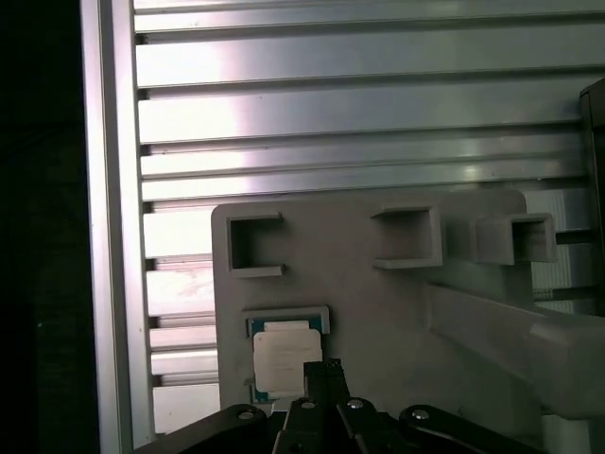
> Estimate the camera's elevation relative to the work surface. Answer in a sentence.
The camera is 258 mm above the work surface.
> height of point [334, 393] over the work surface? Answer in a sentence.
Relative to the work surface, the height of point [334, 393] is 124 mm.
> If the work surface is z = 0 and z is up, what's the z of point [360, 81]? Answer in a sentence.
Measured up from the work surface, point [360, 81] is at 0 mm.
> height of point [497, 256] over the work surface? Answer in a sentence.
Relative to the work surface, the height of point [497, 256] is 31 mm.
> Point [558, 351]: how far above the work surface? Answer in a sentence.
Relative to the work surface, the height of point [558, 351] is 139 mm.
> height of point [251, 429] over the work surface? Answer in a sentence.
Relative to the work surface, the height of point [251, 429] is 151 mm.
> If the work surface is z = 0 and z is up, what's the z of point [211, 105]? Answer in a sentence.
Relative to the work surface, the height of point [211, 105] is 0 mm.
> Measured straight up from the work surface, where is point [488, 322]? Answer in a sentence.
Point [488, 322] is 82 mm above the work surface.
